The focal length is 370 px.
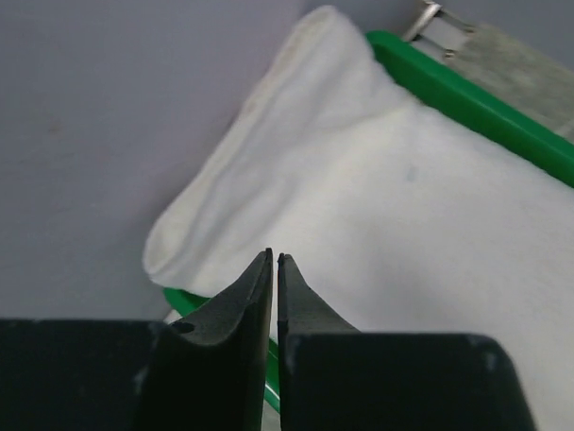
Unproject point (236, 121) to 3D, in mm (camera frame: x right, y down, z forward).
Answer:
(-31, -57, 225)

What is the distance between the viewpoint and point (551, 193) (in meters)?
0.225

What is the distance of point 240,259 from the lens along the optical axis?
244 millimetres

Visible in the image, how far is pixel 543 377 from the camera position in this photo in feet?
0.693

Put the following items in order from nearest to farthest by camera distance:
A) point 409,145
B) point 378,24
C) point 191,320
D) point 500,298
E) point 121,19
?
point 191,320, point 121,19, point 500,298, point 409,145, point 378,24

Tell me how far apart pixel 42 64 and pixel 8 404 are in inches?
5.12

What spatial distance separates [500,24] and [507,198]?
0.530 feet

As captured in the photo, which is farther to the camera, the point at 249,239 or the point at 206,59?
the point at 249,239

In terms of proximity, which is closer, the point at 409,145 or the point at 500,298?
the point at 500,298

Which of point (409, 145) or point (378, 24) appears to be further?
point (378, 24)

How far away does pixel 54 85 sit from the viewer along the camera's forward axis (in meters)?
0.132

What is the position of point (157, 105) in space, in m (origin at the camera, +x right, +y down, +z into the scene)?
(-0.062, -0.052, 0.175)

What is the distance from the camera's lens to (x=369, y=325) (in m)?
0.236

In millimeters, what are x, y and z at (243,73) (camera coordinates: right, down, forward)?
(-25, -79, 207)

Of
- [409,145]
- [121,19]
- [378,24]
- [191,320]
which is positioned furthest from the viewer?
[378,24]

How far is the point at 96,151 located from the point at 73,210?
0.034 metres

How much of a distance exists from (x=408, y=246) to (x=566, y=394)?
0.392 feet

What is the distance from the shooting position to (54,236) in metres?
0.179

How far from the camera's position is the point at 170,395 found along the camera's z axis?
0.036m

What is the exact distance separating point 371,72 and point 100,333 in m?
0.230

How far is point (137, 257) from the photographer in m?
0.243

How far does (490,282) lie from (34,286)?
10.20 inches

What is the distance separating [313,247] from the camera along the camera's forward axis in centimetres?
24.7
